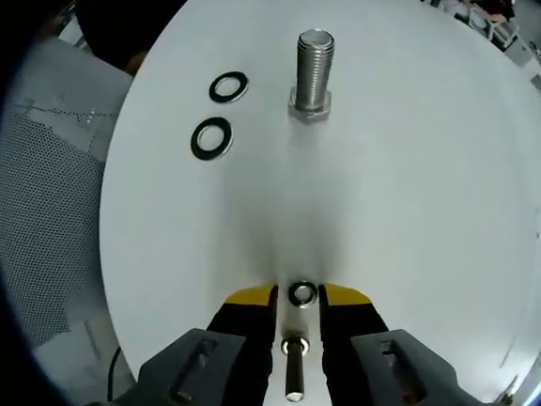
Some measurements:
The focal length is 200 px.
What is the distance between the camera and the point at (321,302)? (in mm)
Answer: about 91 mm
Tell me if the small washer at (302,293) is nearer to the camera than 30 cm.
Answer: yep
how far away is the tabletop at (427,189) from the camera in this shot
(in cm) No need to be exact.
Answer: about 12 cm
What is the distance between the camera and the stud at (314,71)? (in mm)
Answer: about 90 mm
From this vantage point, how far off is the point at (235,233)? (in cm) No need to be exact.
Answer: about 13 cm
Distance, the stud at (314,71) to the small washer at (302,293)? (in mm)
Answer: about 137 mm
